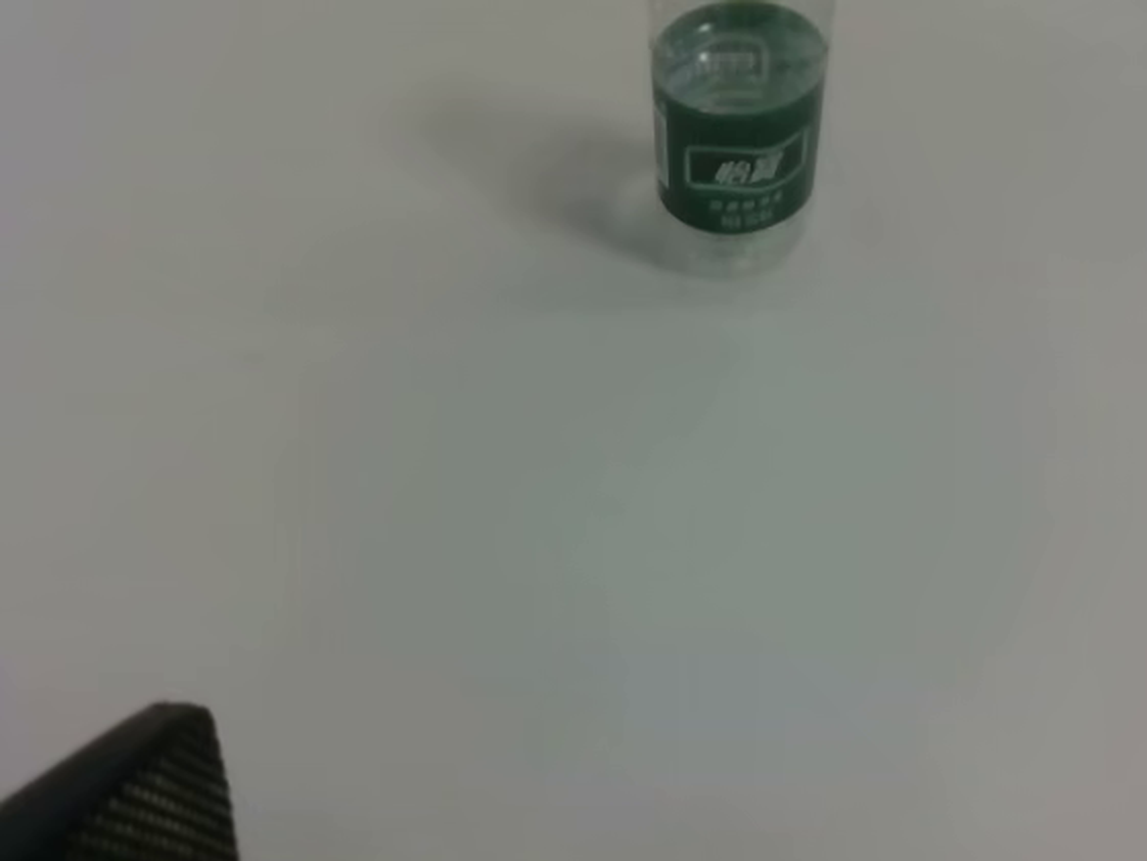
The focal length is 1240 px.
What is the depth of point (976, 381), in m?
0.438
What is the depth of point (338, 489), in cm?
40.9
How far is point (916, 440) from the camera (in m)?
0.422
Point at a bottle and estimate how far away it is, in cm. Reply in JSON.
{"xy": [739, 133], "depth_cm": 41.1}
